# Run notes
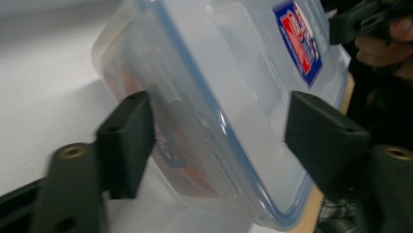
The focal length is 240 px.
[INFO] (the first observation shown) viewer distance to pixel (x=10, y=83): 119 millimeters
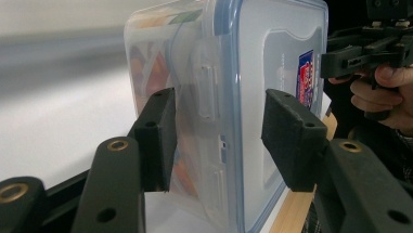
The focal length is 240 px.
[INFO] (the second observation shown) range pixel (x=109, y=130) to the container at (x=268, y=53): 132 millimeters
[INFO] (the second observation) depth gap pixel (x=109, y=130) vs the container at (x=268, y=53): 39 millimeters
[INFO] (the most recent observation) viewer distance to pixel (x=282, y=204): 268 millimeters
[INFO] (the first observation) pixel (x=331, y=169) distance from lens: 79 millimeters
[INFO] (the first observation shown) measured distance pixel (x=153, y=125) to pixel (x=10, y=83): 84 millimeters
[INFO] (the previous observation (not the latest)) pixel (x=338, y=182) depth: 78 millimeters
